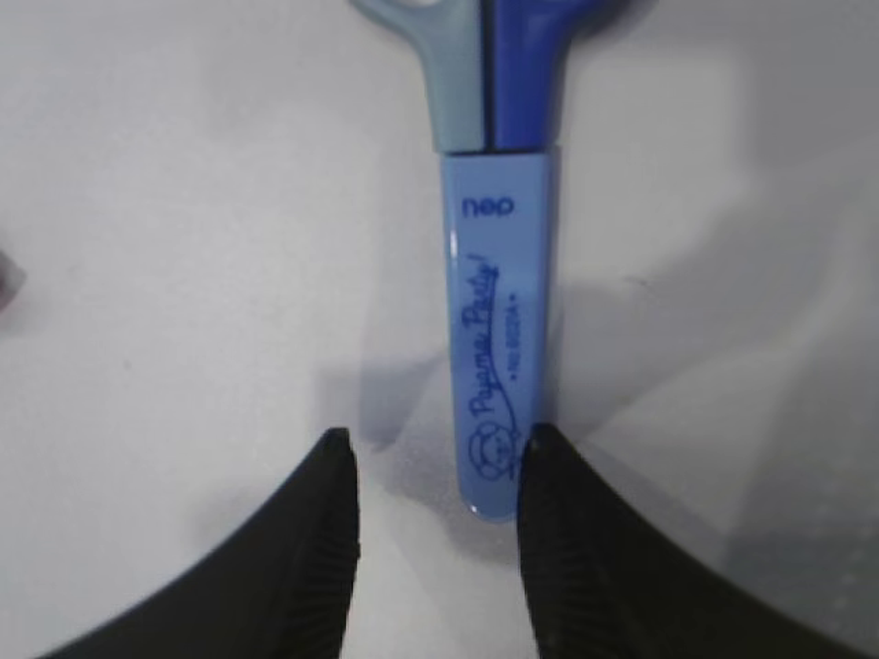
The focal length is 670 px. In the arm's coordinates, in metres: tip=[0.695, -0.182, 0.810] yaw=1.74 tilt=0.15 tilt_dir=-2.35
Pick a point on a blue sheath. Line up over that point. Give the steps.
Blue sheath: pixel (499, 345)
Going straight down, the gripper lands at: (439, 422)
Error right in the image ≈ 0.011 m
Error up in the image ≈ 0.017 m
Image right, in the arm's axes = (cos(yaw), sin(yaw)) = (cos(1.74), sin(1.74)) = (-0.168, 0.986)
Image up, in the arm's axes = (-sin(yaw), cos(yaw)) = (-0.986, -0.168)
Move = error right · image right + error up · image up = 0.011 · (-0.168, 0.986) + 0.017 · (-0.986, -0.168) = (-0.019, 0.008) m
Target = tip + move = (0.695, -0.182) + (-0.019, 0.008) = (0.676, -0.174) m
Length of the move = √((-0.019)² + 0.008²) = 0.021 m
Lined up before moving (within 0.02 m)? 0.021 ≥ 0.02, so no
